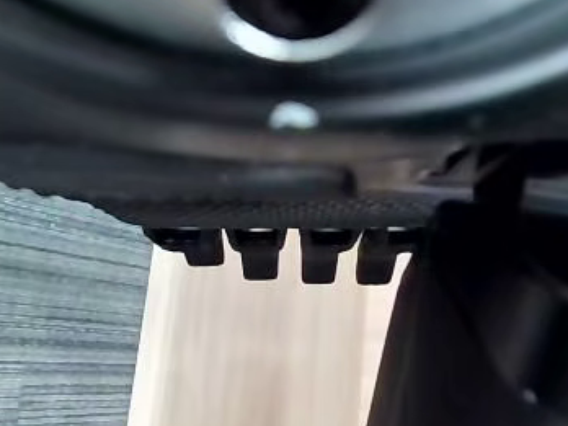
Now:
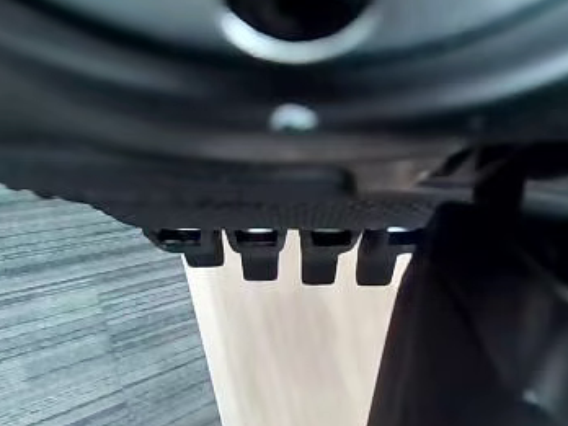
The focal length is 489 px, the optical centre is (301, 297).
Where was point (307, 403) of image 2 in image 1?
out of view
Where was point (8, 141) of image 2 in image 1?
on the gripper
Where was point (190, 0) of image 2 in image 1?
moved
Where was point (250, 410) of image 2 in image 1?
out of view
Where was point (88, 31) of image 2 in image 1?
on the gripper
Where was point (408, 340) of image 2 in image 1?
on the gripper
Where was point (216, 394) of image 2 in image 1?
out of view
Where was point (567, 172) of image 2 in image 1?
on the gripper
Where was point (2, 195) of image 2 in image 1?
out of view
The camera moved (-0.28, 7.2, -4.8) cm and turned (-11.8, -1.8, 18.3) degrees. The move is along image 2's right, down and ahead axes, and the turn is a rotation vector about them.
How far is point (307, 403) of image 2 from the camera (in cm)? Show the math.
In image 1: out of view, so can't triangulate
Depth: about 67.5 cm
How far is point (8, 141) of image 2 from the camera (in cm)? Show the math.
In image 1: it moves with the camera, so can't triangulate
Depth: about 5.3 cm
